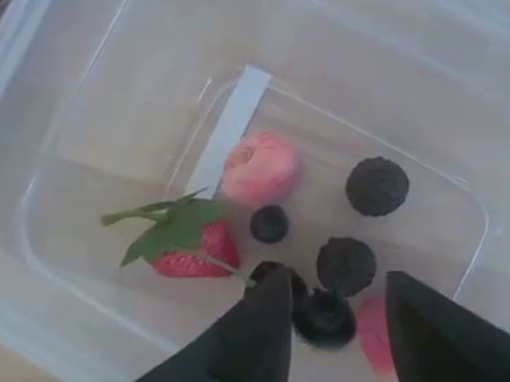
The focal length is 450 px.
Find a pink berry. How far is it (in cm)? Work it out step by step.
Position in the image: (261, 166)
Endpoints: (229, 157), (294, 183)
Size in the image = √((294 − 229)² + (183 − 157)²) = 70 px
Real size ≈ 2.5 cm
Distance from the camera = focal length × real size ÷ size in the image = 450 × 2.5 ÷ 70 = 16.1 cm
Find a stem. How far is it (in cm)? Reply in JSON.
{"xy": [198, 253], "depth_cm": 15.6}
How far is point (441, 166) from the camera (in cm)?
18.0
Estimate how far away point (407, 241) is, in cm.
18.1
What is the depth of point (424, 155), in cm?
18.0
